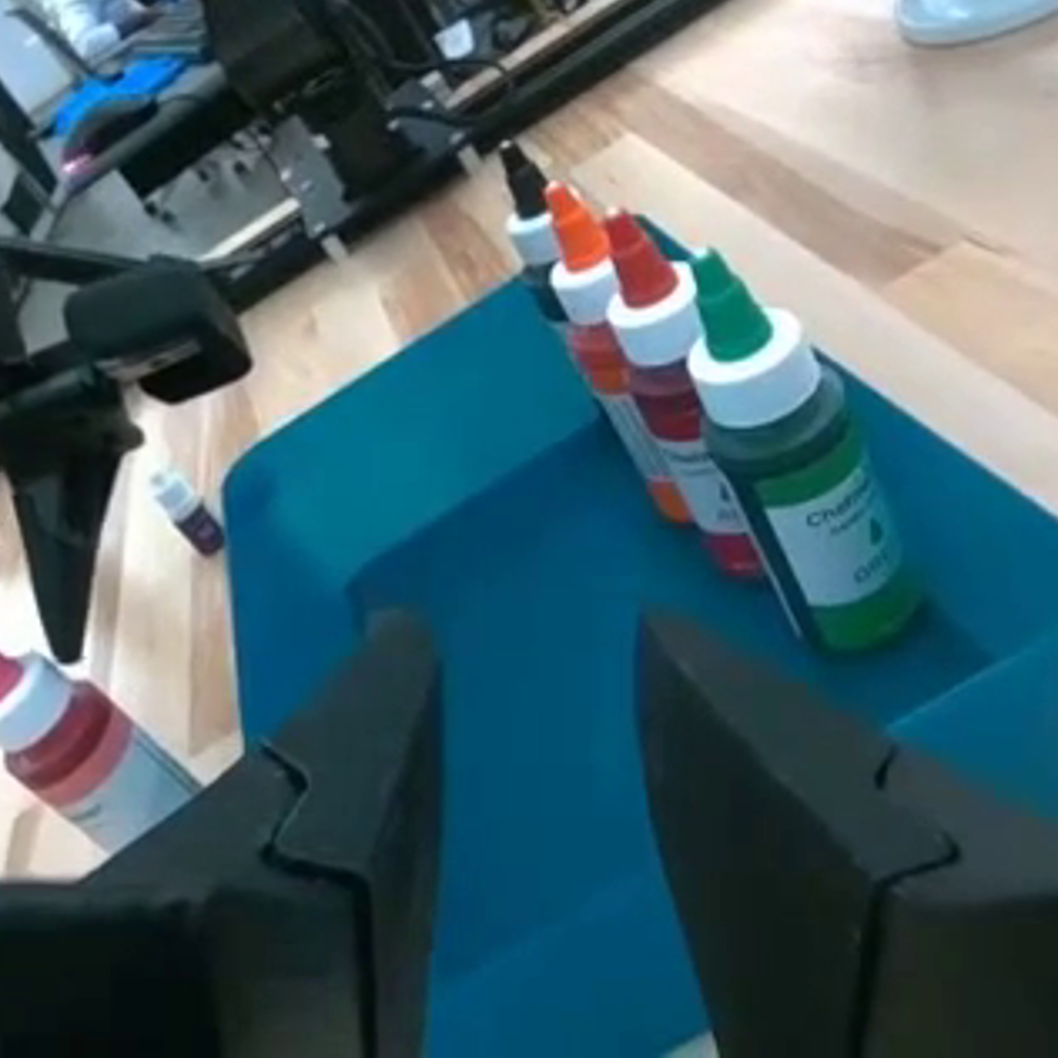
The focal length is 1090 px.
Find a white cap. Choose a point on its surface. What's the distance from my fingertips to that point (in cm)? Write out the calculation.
Where the fingertips would meet: pixel (541, 648), depth ≈ 10.9 cm
White cap: pixel (754, 390), depth ≈ 24.5 cm
Forward = object depth - fingertip depth = 24.5 - 10.9 = 13.6 cm
Right of the fingertips ≈ 6.1 cm
Down from the fingertips ≈ -3.5 cm
Straight-line distance = √(forward² + right² + down²) = √(13.6² + 6.1² + (-3.5)²) = 15.3 cm
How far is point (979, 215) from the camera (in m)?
0.406
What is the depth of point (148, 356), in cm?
33.3
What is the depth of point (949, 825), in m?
0.063
